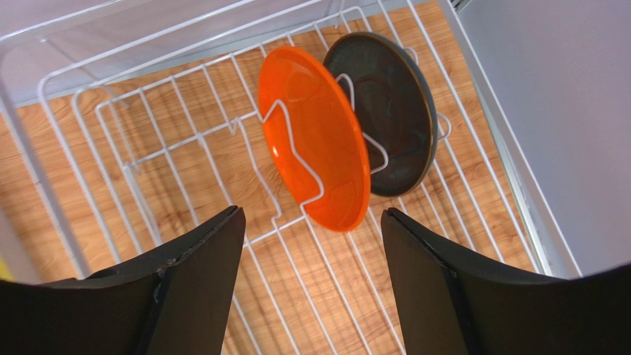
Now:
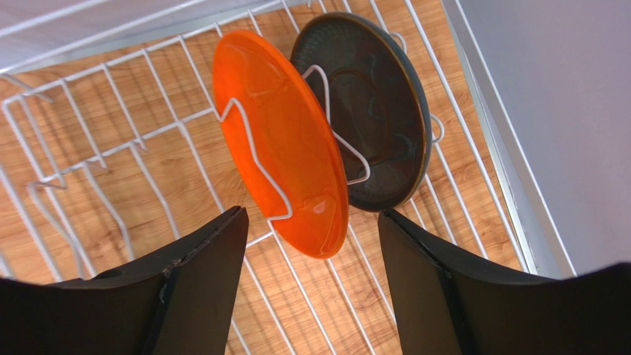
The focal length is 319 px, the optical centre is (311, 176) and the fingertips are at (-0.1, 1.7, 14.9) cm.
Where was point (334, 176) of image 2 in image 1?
[358, 163]
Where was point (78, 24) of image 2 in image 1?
[152, 47]
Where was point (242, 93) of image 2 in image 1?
[284, 95]
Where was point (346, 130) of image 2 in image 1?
[367, 129]
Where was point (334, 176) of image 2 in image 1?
[358, 163]
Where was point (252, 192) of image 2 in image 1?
[287, 182]
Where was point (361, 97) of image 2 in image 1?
[380, 101]
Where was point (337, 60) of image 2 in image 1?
[361, 70]
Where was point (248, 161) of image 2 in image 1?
[286, 154]
